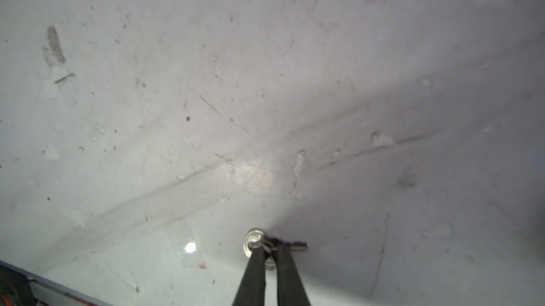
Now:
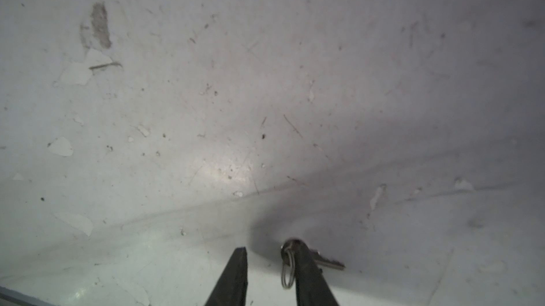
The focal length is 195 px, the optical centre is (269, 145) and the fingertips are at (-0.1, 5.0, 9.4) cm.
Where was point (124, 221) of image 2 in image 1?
[104, 212]
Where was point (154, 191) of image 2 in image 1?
[119, 182]
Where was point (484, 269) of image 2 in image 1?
[429, 234]
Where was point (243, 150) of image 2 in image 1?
[175, 134]
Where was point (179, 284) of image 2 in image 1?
[155, 267]
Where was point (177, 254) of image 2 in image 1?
[147, 238]
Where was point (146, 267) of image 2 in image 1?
[128, 252]
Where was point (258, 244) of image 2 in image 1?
[206, 223]
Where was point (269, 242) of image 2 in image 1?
[215, 221]
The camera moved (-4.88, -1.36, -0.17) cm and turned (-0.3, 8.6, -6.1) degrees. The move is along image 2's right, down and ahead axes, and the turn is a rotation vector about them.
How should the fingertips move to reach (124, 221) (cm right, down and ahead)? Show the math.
Match in image 1: (104, 212)
Lens distortion: small
With the camera's turn undone = (104, 212) rotated by (0.3, -8.6, 6.1) degrees = (39, 199)
Disparity in x = 39 − 124 = -85 px
Pixels from centre = 39 − 269 = -230 px
Depth = (focal length × move right − pixels from centre × move ahead) ÷ disparity = (195 × (-4.88) − (-230) × (-0.17)) ÷ (-85) = (-951.6 − 39.1) ÷ (-85) = -990.7 ÷ (-85) = 11.7 cm
Right of the camera ≈ -8.7 cm
Down from the camera ≈ 4.3 cm
From the fingertips = (right, down, depth) − fingertips = (-8.7, 4.3, 11.7) − (-0.1, 5.0, 9.4) = (-8.6, -0.7, 2.3) cm
Between the fingers? no
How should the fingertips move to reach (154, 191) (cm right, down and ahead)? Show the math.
Match in image 1: (119, 182)
Lens distortion: small
With the camera's turn undone = (119, 182) rotated by (0.3, -8.6, 6.1) degrees = (62, 166)
Disparity in x = 62 − 154 = -92 px
Pixels from centre = 62 − 269 = -207 px
Depth = (focal length × move right − pixels from centre × move ahead) ÷ disparity = (195 × (-4.88) − (-207) × (-0.17)) ÷ (-92) = (-951.6 − 35.19) ÷ (-92) = -986.79 ÷ (-92) = 10.7 cm
Right of the camera = (x − centre x) × depth ÷ focal length = (154 − 269) × 10.7 ÷ 195 = -6.3 cm
Down from the camera = (y − centre y) × depth ÷ focal length = (191 − 145) × 10.7 ÷ 195 = 2.5 cm
From the fingertips = (right, down, depth) − fingertips = (-6.3, 2.5, 10.7) − (-0.1, 5.0, 9.4) = (-6.2, -2.5, 1.3) cm
Between the fingers? no
